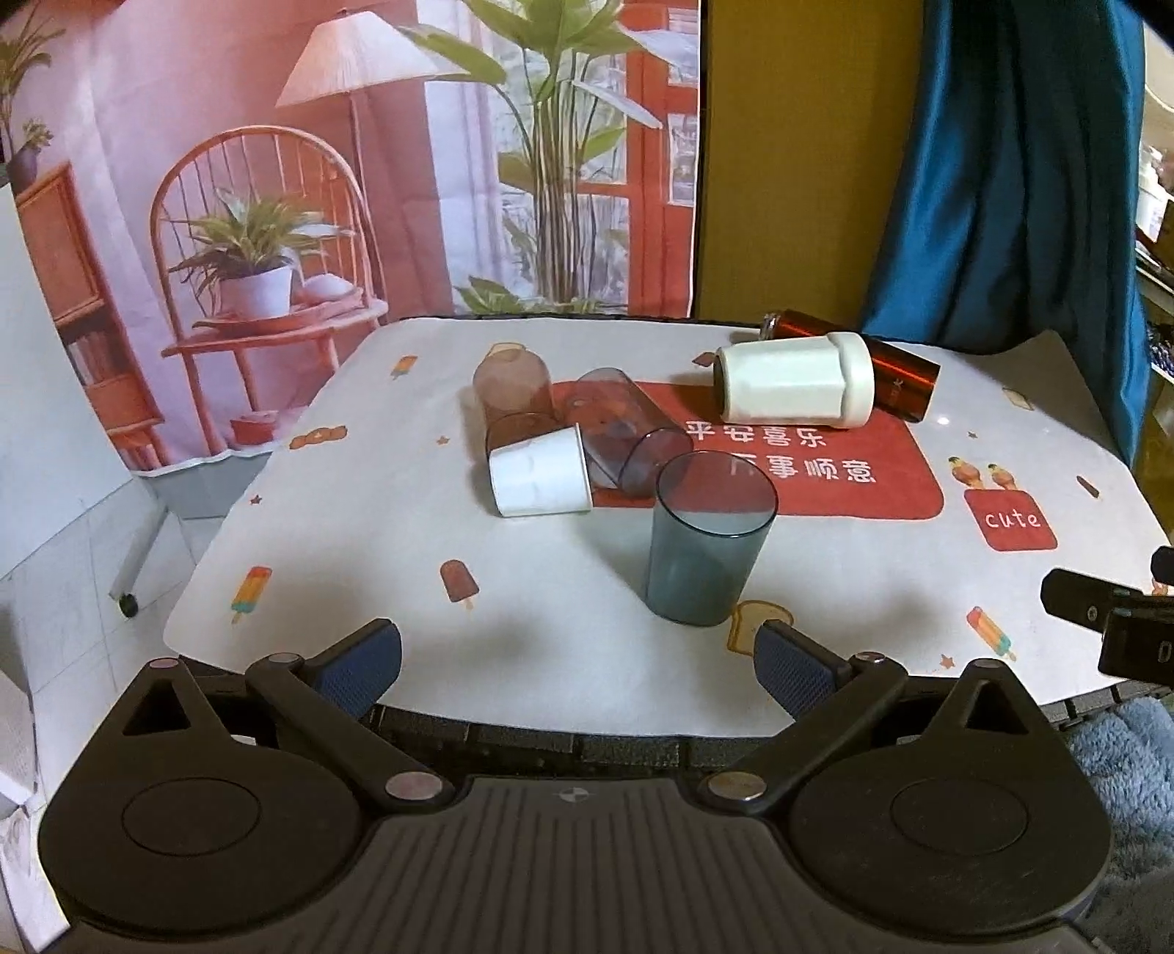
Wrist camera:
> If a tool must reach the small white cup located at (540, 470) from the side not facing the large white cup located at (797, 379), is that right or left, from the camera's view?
left
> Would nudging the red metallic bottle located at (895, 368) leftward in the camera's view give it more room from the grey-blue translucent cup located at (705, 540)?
no
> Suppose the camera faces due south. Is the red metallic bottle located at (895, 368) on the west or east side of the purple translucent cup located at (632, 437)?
west
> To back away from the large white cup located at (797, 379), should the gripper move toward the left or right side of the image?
left
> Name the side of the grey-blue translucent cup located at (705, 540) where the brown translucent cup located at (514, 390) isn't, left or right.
right
